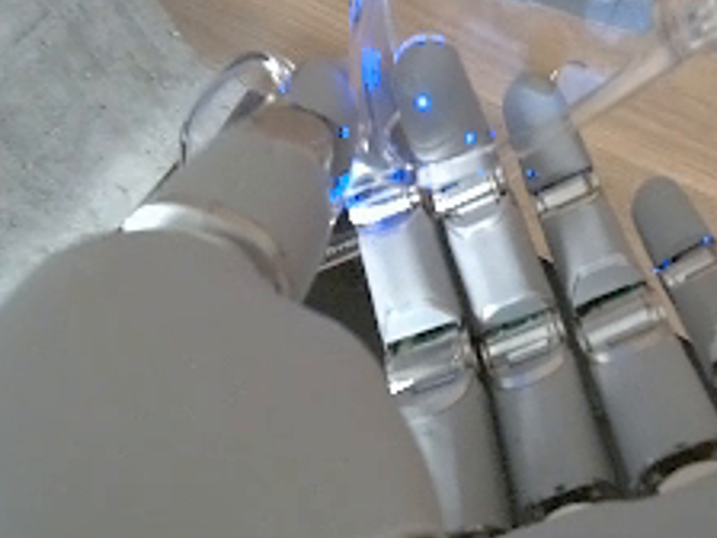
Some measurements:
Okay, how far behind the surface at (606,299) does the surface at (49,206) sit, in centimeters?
84.5 centimetres
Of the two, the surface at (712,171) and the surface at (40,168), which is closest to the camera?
The surface at (712,171)
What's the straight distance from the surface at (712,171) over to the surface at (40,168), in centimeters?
82.0 centimetres
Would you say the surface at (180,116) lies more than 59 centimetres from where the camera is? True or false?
True
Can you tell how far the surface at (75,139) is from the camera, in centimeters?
95.3 centimetres
